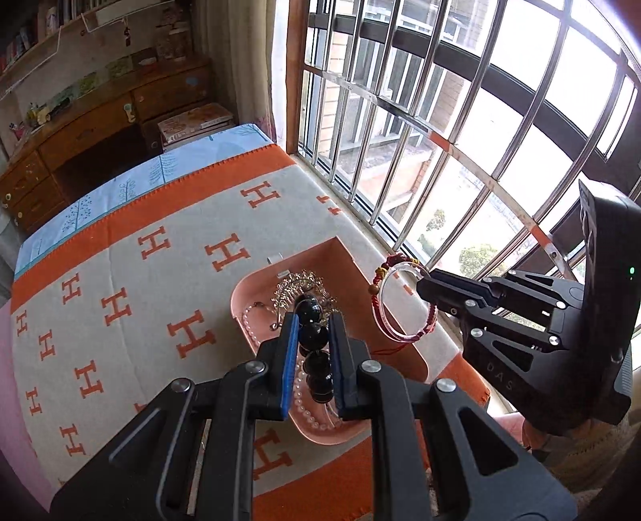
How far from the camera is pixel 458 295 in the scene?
0.449 ft

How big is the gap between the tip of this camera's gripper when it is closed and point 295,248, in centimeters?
18.5

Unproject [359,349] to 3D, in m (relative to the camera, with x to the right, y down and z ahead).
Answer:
(0.017, 0.037, 0.087)

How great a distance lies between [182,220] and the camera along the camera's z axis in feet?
1.050

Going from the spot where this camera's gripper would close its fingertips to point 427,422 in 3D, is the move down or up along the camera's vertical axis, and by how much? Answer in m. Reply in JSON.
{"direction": "down", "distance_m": 0.019}

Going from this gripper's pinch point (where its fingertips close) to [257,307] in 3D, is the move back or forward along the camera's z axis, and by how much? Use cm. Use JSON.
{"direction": "forward", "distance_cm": 12.7}

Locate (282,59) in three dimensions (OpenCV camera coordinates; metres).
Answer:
(-0.085, -0.510, 0.508)

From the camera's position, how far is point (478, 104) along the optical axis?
33.0 centimetres

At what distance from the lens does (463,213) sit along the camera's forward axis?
0.486 metres

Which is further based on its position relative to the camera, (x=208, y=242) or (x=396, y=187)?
(x=396, y=187)

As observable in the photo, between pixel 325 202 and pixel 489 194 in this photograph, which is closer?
pixel 325 202

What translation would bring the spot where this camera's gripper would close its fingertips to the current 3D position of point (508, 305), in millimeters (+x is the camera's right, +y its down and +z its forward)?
(138, 4, 1)

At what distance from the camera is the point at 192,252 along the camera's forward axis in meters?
0.293

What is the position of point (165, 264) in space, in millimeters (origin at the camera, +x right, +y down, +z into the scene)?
(-193, 18, 279)

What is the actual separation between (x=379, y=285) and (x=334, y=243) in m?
0.119

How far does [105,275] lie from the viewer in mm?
256

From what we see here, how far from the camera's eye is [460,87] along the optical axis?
350 mm

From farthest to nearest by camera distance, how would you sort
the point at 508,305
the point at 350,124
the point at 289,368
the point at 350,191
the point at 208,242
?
the point at 350,191, the point at 350,124, the point at 208,242, the point at 508,305, the point at 289,368

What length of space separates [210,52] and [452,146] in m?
1.012

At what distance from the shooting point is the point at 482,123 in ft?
1.129

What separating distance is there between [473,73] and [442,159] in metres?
0.214

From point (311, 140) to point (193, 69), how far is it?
1.962ft

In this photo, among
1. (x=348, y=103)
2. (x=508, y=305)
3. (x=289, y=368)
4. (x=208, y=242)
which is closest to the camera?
(x=289, y=368)

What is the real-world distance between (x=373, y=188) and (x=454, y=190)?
33.9cm

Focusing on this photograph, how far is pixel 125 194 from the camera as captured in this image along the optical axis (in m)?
0.345

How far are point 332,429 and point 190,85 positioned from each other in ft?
3.759
